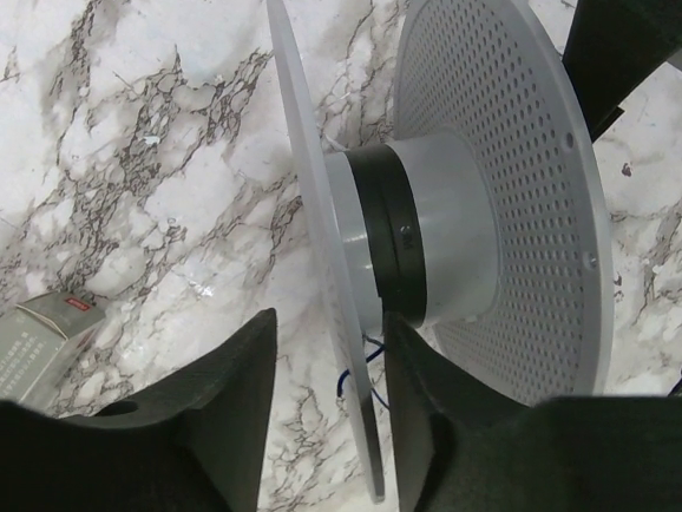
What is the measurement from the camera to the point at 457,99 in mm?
166

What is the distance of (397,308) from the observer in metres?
0.170

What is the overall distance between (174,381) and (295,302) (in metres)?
0.214

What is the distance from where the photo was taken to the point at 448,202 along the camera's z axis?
16.3 cm

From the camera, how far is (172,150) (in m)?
0.287

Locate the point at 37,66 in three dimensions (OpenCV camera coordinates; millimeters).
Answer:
(-179, -111, 275)

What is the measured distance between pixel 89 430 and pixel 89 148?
0.284 metres

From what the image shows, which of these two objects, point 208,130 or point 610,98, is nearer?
point 610,98

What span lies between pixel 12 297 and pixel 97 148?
4.13 inches

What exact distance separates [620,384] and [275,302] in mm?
261

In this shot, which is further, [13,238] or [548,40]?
[13,238]

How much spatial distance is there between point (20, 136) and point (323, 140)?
0.180 m

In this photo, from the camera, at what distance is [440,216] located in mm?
162

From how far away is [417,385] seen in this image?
0.280 feet

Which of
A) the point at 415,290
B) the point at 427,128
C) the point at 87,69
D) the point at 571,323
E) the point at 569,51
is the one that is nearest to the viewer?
the point at 569,51

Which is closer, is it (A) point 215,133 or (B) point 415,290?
(B) point 415,290

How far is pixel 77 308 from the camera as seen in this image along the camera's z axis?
0.879ft

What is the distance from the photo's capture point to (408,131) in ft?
0.720

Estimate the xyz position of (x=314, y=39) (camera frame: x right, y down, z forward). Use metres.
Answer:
(-0.017, -0.136, 0.292)

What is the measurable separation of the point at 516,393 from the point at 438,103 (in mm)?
115

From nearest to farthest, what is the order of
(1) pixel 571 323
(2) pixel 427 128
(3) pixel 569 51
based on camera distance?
(3) pixel 569 51 < (1) pixel 571 323 < (2) pixel 427 128

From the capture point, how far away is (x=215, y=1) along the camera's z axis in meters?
0.284

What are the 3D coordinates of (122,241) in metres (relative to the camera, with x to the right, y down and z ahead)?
(-0.135, -0.009, 0.287)
